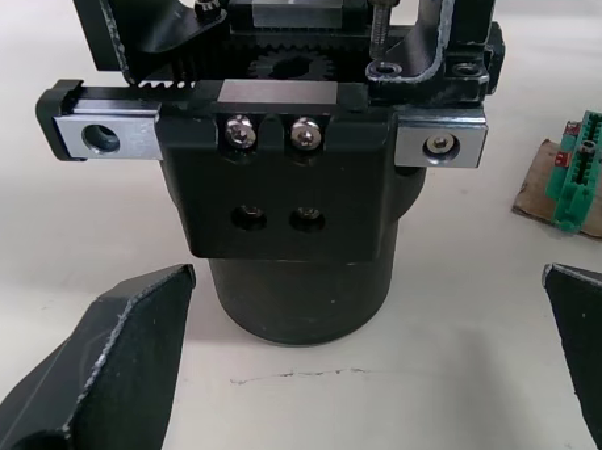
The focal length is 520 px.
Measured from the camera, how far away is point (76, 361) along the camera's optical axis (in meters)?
0.064

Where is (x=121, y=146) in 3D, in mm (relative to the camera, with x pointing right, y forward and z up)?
(-29, 87, 13)

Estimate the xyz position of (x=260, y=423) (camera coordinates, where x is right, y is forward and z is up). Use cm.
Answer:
(-0.9, 11.0, -4.2)

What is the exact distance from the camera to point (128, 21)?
0.284 ft

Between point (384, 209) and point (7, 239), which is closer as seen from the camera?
point (384, 209)

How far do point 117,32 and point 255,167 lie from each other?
0.109ft

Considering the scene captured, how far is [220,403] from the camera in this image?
114 mm

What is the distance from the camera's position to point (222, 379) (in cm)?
11.8

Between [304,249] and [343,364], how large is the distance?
45 millimetres

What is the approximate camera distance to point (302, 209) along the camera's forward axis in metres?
0.080

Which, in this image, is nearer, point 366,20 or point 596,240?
point 366,20

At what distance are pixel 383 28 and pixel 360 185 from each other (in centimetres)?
3.2

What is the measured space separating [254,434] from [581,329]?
0.068 m

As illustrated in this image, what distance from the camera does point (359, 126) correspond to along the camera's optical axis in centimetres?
7.1

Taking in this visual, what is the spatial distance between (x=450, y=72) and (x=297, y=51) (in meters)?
0.035

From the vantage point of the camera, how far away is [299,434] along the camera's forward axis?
0.108 meters

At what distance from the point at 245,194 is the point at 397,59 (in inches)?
1.26

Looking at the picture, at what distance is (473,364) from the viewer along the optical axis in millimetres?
116

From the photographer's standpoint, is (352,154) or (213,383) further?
(213,383)

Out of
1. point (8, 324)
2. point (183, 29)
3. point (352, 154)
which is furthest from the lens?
point (8, 324)

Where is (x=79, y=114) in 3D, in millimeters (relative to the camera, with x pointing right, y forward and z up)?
(-35, 84, 17)

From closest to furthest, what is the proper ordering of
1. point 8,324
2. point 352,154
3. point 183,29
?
point 352,154 → point 183,29 → point 8,324

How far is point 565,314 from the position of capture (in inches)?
3.50
